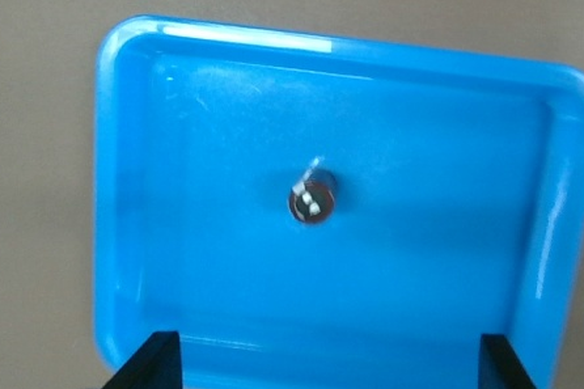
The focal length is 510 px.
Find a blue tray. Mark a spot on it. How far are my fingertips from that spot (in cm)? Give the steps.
Where the fingertips would meet: at (329, 362), depth ~ 16.4 cm
Blue tray: at (460, 155), depth ~ 36.2 cm
Ahead = object depth - fingertip depth = 36.2 - 16.4 = 19.8 cm
Right of the fingertips ~ 8.0 cm
Down from the fingertips ~ -7.3 cm
Distance = sqrt(ahead**2 + right**2 + down**2) = sqrt(19.8**2 + 8.0**2 + (-7.3)**2) = 22.6 cm
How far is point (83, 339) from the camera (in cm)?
39.7
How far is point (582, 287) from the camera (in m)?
0.383
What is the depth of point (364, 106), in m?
0.357
